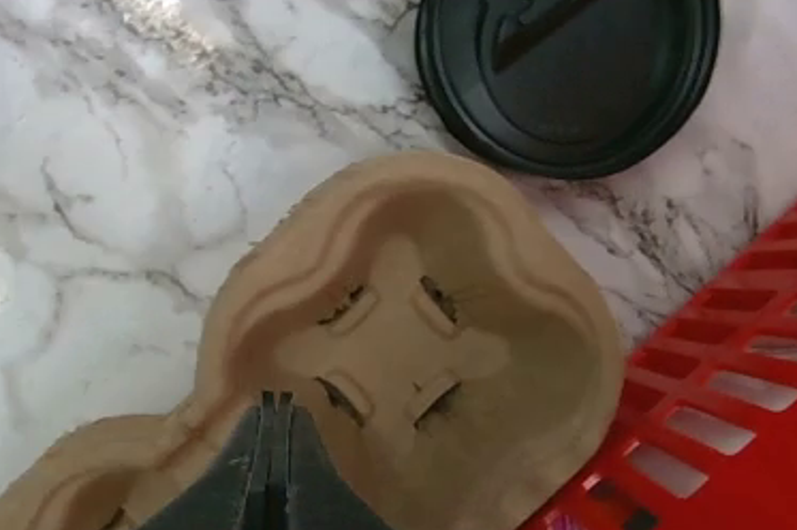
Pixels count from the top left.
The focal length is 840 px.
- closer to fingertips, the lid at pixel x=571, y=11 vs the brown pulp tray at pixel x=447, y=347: The brown pulp tray.
